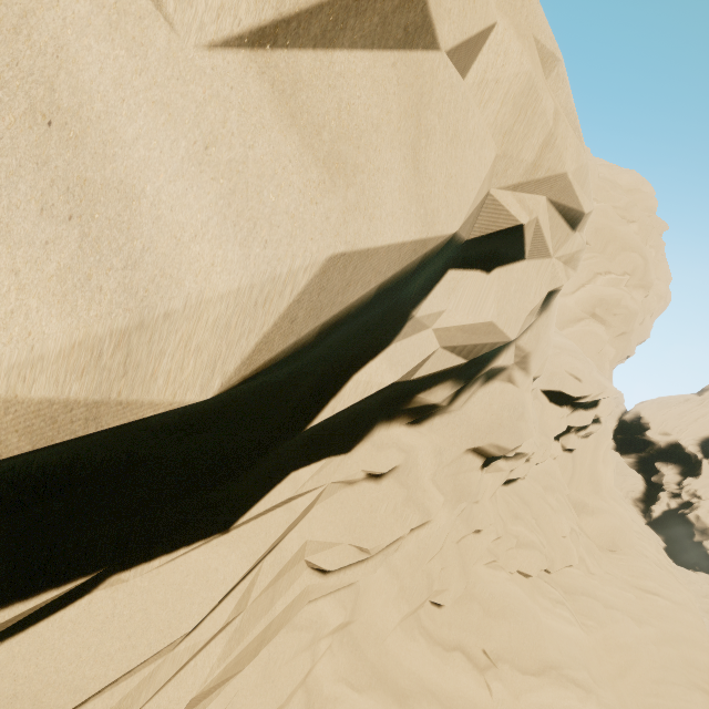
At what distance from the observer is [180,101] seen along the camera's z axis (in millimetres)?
1299

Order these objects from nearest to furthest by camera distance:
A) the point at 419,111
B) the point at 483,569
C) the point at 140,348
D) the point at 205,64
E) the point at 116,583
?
1. the point at 140,348
2. the point at 205,64
3. the point at 419,111
4. the point at 116,583
5. the point at 483,569

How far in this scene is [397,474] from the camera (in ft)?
19.3

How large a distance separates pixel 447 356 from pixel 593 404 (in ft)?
43.6

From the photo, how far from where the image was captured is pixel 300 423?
3271 millimetres

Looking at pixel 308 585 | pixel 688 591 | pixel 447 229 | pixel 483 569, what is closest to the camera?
pixel 447 229

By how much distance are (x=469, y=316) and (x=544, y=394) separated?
10380 mm

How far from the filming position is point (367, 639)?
774 centimetres

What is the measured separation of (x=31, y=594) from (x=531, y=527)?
14.2 metres

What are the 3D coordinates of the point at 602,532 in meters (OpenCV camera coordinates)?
(12.23, 8.79, 17.52)

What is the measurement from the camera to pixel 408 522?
5.91 metres

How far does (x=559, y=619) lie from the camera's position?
1200 centimetres

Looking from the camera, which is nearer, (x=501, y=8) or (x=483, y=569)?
(x=501, y=8)

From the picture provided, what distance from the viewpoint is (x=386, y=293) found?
8.25 feet

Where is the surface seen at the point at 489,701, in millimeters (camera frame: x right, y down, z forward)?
(3729, 9621, 9820)

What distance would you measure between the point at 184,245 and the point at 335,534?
485 cm

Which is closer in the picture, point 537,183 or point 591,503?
point 537,183

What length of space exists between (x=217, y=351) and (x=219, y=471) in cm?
196

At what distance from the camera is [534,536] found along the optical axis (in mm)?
12648

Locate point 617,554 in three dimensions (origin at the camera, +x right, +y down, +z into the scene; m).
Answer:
(13.06, 9.92, 17.59)

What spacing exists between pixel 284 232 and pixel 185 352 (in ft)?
2.08

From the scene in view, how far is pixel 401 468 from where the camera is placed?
230 inches

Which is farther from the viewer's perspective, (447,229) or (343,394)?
(343,394)
